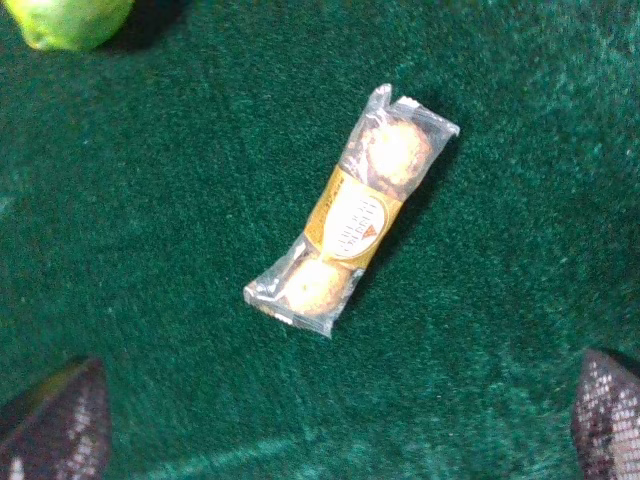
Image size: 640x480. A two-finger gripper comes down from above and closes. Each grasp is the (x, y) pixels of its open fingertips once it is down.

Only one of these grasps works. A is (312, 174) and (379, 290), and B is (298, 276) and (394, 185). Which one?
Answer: A

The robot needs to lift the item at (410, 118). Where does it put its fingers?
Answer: [[306, 186], [403, 246]]

